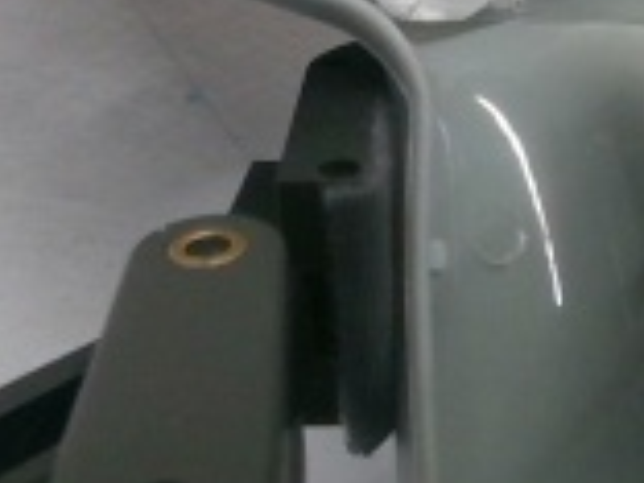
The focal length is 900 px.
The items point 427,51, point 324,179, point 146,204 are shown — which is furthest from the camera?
point 146,204

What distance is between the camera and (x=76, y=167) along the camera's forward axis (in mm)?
150

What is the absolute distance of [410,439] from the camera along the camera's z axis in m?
0.077

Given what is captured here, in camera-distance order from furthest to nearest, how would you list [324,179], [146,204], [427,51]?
[146,204], [427,51], [324,179]

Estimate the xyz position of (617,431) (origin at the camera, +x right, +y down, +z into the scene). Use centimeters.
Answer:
(2.6, 1.7, 7.5)

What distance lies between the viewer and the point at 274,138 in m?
0.159

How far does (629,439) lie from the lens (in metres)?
0.075

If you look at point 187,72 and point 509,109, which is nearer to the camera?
point 509,109

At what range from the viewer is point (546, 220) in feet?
0.280

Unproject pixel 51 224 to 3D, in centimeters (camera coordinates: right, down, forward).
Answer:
(-4.1, -0.3, 14.6)

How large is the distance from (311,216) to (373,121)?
0.046 feet

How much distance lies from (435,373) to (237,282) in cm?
2.1

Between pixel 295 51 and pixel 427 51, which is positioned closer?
pixel 427 51

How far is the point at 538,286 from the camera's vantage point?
82 millimetres

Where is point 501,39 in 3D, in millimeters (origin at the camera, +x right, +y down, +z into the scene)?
(19, -22, 94)

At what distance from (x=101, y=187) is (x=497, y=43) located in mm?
78

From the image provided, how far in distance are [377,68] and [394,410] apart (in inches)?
1.40

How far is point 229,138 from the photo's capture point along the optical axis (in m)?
0.158

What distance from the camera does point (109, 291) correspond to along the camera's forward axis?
143 millimetres

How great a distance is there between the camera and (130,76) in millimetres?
159

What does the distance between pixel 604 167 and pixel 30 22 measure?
0.110 metres

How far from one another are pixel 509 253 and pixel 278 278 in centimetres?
2.6

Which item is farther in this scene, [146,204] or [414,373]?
[146,204]
